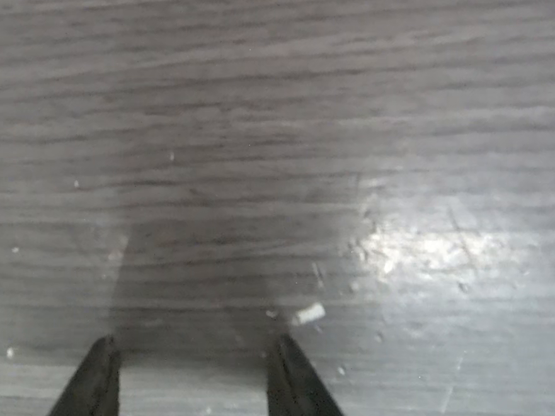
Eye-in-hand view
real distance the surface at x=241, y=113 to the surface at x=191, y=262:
3.3 centimeters
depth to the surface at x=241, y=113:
8.0 centimeters
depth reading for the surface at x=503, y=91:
8.3 centimeters
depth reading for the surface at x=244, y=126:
8.1 centimeters
